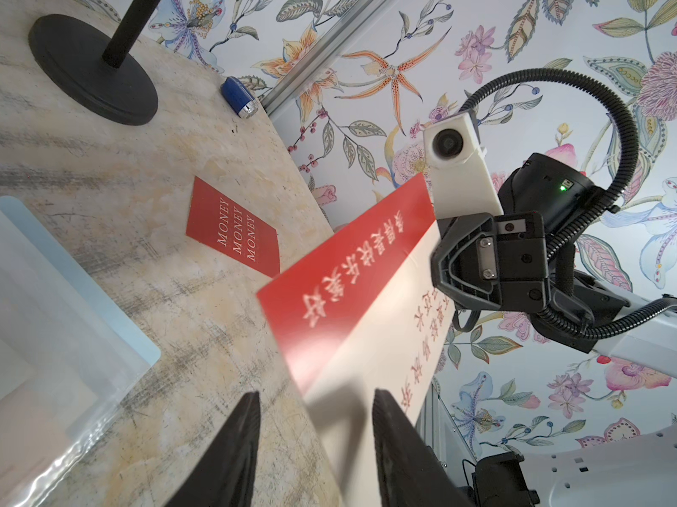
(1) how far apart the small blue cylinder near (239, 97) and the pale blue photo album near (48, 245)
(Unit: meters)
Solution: Around 0.413 meters
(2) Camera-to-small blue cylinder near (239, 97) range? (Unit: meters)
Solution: Around 0.501 meters
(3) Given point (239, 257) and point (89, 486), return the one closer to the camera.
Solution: Point (89, 486)
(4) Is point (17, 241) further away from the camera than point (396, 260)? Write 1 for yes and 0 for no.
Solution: 1
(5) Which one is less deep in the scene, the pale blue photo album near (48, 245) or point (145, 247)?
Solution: The pale blue photo album near (48, 245)
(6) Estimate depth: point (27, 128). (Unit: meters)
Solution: Around 0.203 meters
